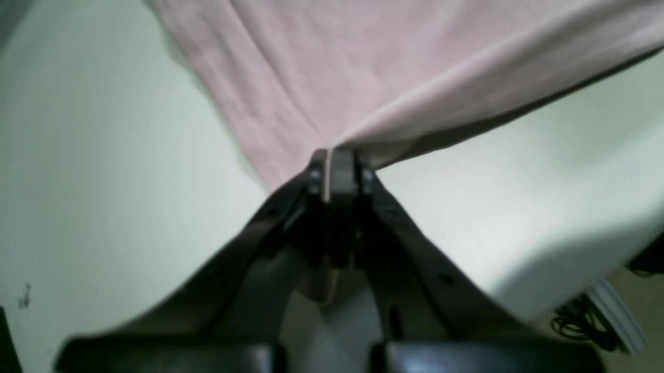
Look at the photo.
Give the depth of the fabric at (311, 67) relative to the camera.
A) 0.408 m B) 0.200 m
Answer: B
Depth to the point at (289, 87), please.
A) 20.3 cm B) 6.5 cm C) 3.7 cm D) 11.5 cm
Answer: A
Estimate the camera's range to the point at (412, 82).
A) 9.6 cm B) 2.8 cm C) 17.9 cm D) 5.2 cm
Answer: C
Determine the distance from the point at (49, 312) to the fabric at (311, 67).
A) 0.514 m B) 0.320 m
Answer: B
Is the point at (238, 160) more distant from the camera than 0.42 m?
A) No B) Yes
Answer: A
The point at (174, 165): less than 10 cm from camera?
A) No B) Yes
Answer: A
